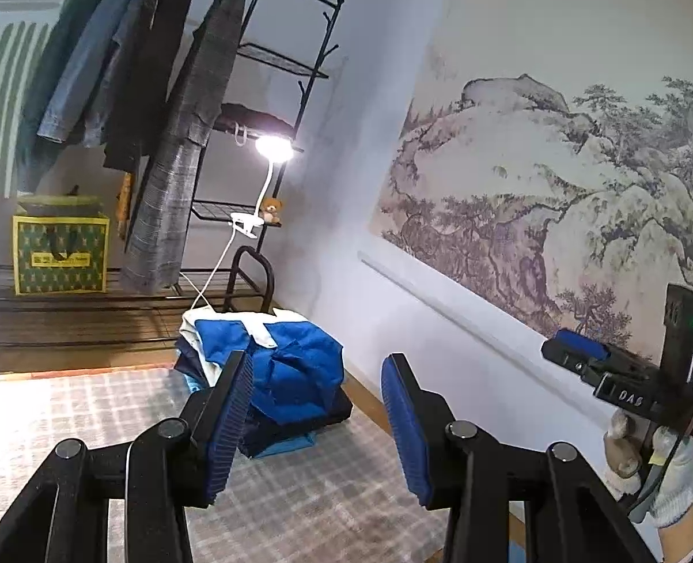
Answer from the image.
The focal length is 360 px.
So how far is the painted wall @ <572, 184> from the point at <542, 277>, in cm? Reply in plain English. They're about 32cm apart.
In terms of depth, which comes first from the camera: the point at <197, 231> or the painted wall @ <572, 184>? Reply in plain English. Looks like the painted wall @ <572, 184>.
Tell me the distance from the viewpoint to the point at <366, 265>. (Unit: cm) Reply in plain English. Somewhere near 158cm.
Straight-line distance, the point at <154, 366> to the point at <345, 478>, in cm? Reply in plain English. About 51cm apart.
